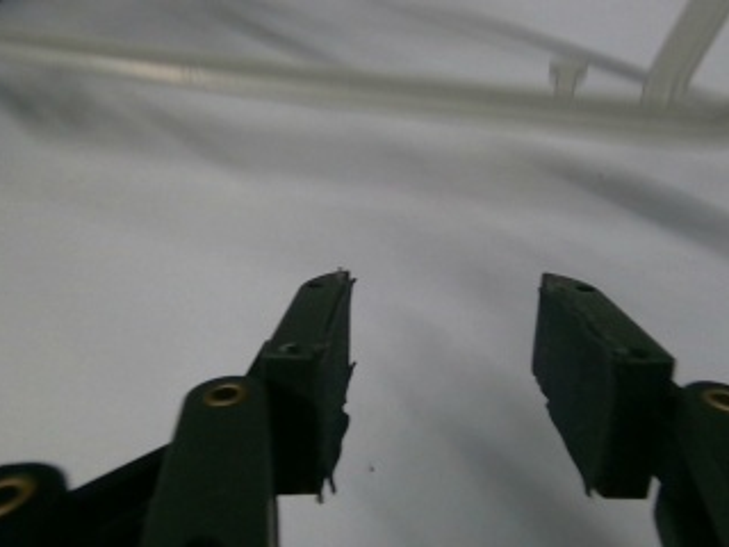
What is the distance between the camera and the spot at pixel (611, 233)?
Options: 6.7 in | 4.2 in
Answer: 6.7 in
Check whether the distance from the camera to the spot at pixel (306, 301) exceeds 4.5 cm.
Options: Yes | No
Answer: Yes
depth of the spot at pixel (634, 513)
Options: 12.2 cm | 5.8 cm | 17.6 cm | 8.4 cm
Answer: 12.2 cm
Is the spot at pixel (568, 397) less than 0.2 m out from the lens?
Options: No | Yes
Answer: Yes
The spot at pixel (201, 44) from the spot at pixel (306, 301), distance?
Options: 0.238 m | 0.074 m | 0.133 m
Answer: 0.238 m
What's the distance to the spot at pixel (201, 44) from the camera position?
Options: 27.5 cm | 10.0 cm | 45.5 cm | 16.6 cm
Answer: 27.5 cm
